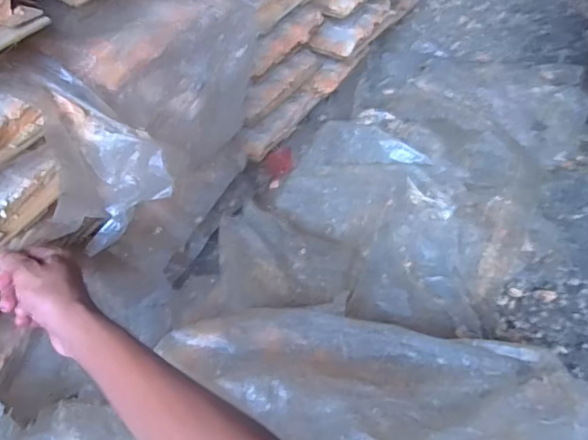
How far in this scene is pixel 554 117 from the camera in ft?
3.93

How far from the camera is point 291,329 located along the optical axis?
2.145ft

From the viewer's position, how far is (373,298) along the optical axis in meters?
0.79

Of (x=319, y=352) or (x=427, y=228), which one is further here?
(x=427, y=228)

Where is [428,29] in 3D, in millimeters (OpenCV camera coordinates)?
(325, -483, 1471)

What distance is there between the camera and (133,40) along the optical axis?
518 millimetres

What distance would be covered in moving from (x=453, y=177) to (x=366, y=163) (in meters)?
0.14

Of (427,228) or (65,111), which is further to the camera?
(427,228)

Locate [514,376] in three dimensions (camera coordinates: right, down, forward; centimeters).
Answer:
(22.6, 16.5, 66.1)

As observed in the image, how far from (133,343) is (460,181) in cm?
72.6

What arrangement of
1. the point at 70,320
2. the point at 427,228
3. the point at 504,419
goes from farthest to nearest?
the point at 427,228
the point at 504,419
the point at 70,320

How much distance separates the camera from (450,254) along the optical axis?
2.979 ft

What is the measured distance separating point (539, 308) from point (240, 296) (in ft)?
1.56

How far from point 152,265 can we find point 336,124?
1.622ft

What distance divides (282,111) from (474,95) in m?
0.41

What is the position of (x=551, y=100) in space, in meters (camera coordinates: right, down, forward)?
(0.506, -0.247, 1.233)

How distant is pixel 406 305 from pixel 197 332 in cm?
30.4

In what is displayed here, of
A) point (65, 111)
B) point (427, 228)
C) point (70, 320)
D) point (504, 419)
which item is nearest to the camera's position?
point (70, 320)

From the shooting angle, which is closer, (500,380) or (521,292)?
(500,380)

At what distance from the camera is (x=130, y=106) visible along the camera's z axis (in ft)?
1.75

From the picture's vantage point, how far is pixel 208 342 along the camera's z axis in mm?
646

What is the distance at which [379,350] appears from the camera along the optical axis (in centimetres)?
65.5

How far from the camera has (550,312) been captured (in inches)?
35.76
